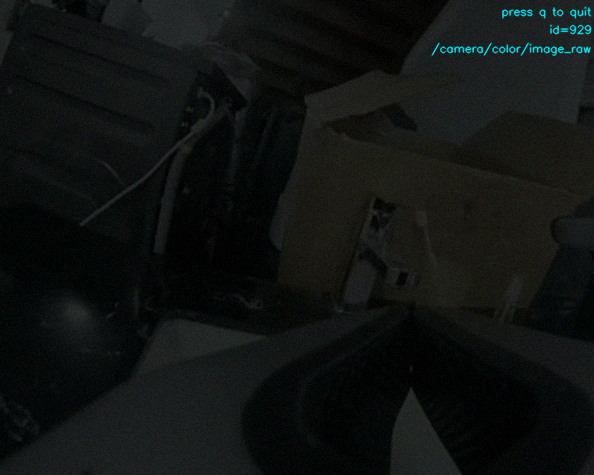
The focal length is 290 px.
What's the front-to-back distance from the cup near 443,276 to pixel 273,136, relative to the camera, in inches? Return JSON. {"answer_in": 64.6}
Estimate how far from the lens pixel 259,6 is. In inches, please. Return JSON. {"answer_in": 64.7}
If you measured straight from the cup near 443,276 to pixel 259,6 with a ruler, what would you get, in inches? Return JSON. {"answer_in": 82.1}
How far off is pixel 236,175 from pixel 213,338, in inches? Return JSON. {"answer_in": 52.7}
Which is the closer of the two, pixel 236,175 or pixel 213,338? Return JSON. {"answer": "pixel 213,338"}
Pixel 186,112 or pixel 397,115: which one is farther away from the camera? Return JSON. {"answer": "pixel 397,115"}
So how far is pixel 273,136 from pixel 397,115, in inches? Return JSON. {"answer_in": 42.4}
